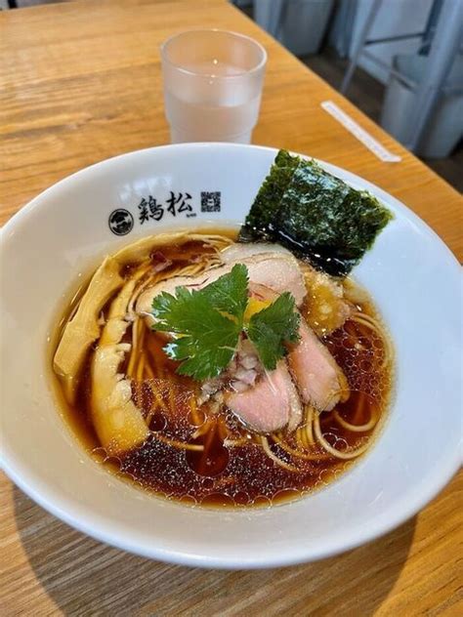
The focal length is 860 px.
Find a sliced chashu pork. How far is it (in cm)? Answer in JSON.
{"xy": [259, 272], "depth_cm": 45.5}
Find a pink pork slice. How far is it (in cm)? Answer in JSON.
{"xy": [316, 372], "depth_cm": 42.8}
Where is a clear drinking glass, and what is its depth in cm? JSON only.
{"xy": [212, 85], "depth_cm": 50.6}
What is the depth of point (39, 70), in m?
0.602
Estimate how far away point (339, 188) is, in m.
0.459
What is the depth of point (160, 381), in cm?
43.3
